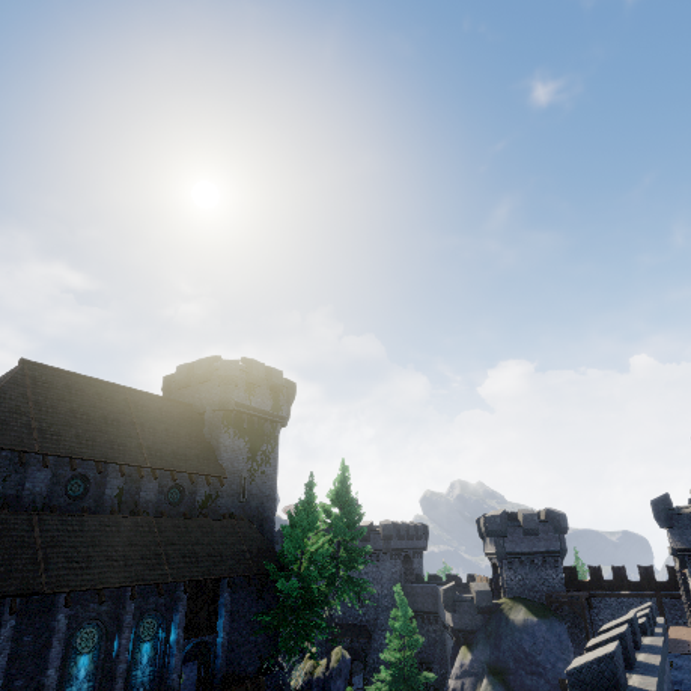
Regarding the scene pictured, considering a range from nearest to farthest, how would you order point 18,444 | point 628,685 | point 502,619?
point 628,685
point 18,444
point 502,619

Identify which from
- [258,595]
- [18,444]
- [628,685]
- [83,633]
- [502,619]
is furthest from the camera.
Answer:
[502,619]

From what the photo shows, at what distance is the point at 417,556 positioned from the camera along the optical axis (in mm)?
60310

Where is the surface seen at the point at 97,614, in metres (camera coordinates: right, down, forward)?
(-10.97, 12.07, 21.71)

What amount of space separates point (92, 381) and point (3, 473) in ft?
27.4

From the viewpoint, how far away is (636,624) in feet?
52.2

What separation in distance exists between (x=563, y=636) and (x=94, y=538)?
33.3 meters

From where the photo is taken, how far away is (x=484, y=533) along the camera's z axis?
43.6 m

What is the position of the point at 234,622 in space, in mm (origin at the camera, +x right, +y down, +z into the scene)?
(-6318, 16011, 27546)

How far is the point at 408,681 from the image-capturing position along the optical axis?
36.5m

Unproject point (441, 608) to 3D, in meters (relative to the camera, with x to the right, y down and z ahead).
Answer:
(9.65, 26.33, 46.45)

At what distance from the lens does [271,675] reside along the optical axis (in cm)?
2867

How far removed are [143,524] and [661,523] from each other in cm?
3250

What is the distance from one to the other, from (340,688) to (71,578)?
18290 millimetres

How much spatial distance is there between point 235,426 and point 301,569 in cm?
1109

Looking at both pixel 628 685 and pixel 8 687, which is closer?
pixel 628 685

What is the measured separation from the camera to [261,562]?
30.2 metres

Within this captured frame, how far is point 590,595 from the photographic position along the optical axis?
1525 inches

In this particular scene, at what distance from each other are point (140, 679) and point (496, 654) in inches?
1026

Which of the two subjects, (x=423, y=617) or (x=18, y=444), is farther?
(x=423, y=617)

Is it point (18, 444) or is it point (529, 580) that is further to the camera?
point (529, 580)

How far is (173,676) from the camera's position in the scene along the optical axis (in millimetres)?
23413

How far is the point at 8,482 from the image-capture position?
22.9 meters
